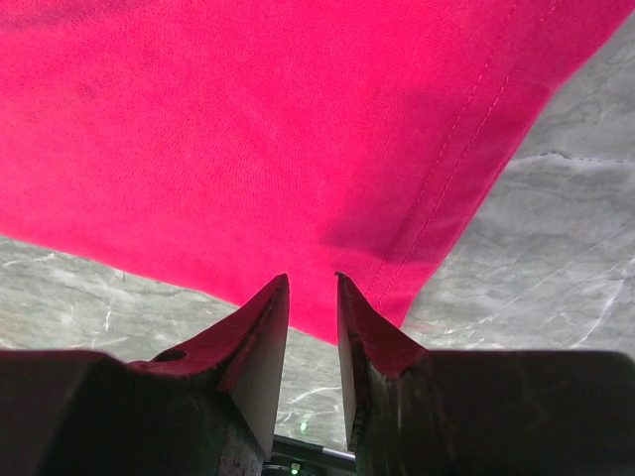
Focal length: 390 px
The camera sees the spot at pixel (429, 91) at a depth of 4.5 in.
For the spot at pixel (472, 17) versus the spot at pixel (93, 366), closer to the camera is the spot at pixel (93, 366).
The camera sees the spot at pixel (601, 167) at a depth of 4.8 in.
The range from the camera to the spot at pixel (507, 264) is 6.2 in.
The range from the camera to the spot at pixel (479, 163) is 5.0 in.
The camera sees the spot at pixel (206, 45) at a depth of 4.5 in.
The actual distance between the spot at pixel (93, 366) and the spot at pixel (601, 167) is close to 5.6 in.
